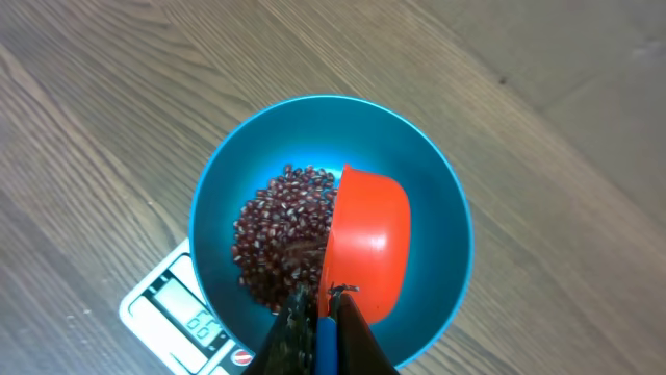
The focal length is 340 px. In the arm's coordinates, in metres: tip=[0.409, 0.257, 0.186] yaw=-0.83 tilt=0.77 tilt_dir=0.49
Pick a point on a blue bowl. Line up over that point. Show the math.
Blue bowl: pixel (323, 130)
Going straight down, the gripper lands at: (280, 300)
Error right in the picture ~ 0.022 m
Error up in the picture ~ 0.117 m
Picture right, in the arm's axes = (cos(yaw), sin(yaw)) = (cos(-0.83), sin(-0.83)) = (0.675, -0.738)
Picture up, in the arm's axes = (-sin(yaw), cos(yaw)) = (0.738, 0.675)
Move = error right * picture right + error up * picture up = 0.022 * (0.675, -0.738) + 0.117 * (0.738, 0.675) = (0.101, 0.063) m
Target = tip + move = (0.409, 0.257) + (0.101, 0.063) = (0.510, 0.320) m
Distance to move = sqrt(0.101**2 + 0.063**2) = 0.119 m
Lined up already (within 0.02 m)? 0.119 >= 0.02, so no
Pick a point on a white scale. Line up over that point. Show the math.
White scale: pixel (168, 317)
Going straight down, the gripper lands at: (280, 300)
Error right in the picture ~ -0.075 m
Error up in the picture ~ -0.013 m
Picture right, in the arm's axes = (cos(yaw), sin(yaw)) = (cos(-0.83), sin(-0.83)) = (0.675, -0.738)
Picture up, in the arm's axes = (-sin(yaw), cos(yaw)) = (0.738, 0.675)
Move = error right * picture right + error up * picture up = -0.075 * (0.675, -0.738) + (-0.013) * (0.738, 0.675) = (-0.060, 0.047) m
Target = tip + move = (0.409, 0.257) + (-0.060, 0.047) = (0.349, 0.304) m
Distance to move = sqrt((-0.060)**2 + 0.047**2) = 0.076 m
Lined up already (within 0.02 m)? 0.076 >= 0.02, so no
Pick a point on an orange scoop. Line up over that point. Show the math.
Orange scoop: pixel (368, 238)
Going straight down, the gripper lands at: (280, 300)
Error right in the picture ~ 0.017 m
Error up in the picture ~ 0.023 m
Picture right, in the arm's axes = (cos(yaw), sin(yaw)) = (cos(-0.83), sin(-0.83)) = (0.675, -0.738)
Picture up, in the arm's axes = (-sin(yaw), cos(yaw)) = (0.738, 0.675)
Move = error right * picture right + error up * picture up = 0.017 * (0.675, -0.738) + 0.023 * (0.738, 0.675) = (0.028, 0.003) m
Target = tip + move = (0.409, 0.257) + (0.028, 0.003) = (0.437, 0.260) m
Distance to move = sqrt(0.028**2 + 0.003**2) = 0.028 m
Lined up already (within 0.02 m)? 0.028 >= 0.02, so no
